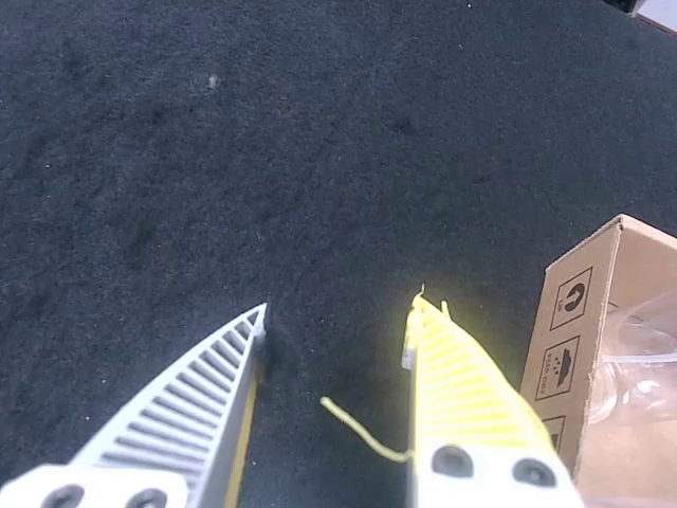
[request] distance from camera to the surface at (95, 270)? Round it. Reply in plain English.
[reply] The range from the camera to the surface at (95, 270) is 20cm.
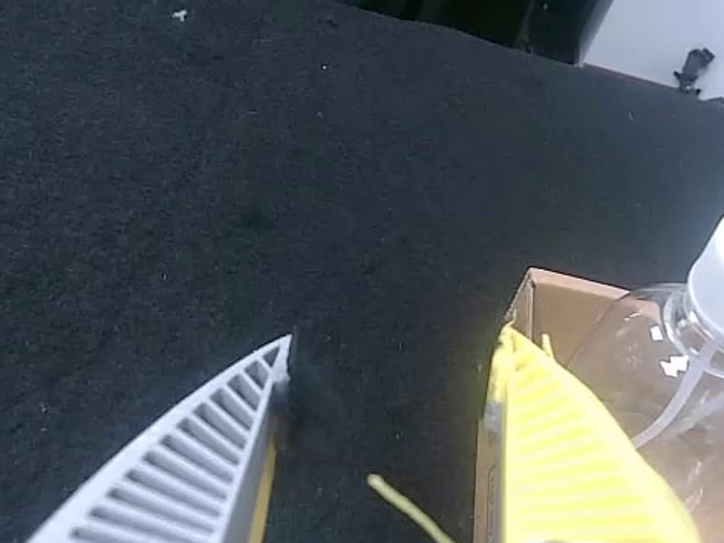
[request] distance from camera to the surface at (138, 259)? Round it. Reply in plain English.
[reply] The range from the camera to the surface at (138, 259) is 25cm.
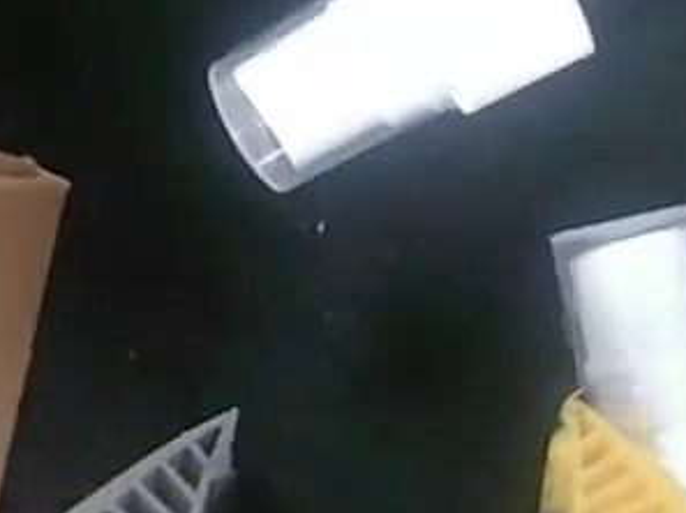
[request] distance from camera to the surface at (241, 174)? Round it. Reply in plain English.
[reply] The range from the camera to the surface at (241, 174) is 16cm.
